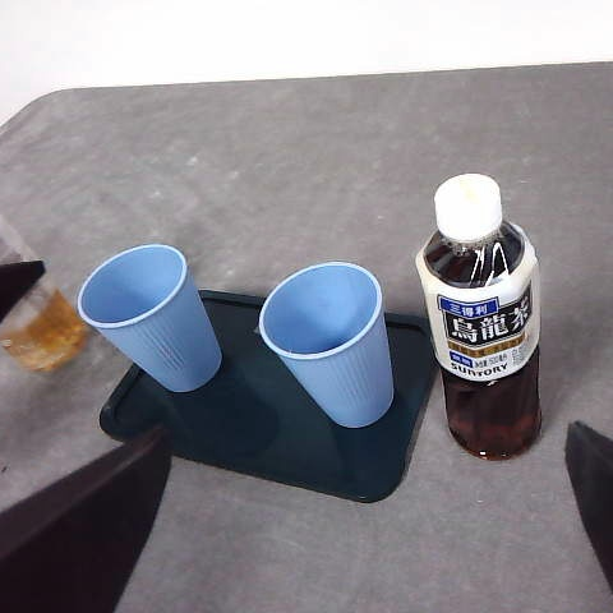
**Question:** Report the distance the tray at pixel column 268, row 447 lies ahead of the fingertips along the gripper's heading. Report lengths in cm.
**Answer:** 26.1 cm

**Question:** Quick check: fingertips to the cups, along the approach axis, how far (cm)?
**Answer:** 27.2 cm

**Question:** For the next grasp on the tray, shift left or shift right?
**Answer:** left

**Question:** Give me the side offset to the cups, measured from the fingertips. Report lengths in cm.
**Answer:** 15.2 cm left

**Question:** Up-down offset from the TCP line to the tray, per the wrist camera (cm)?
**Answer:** 18.6 cm down

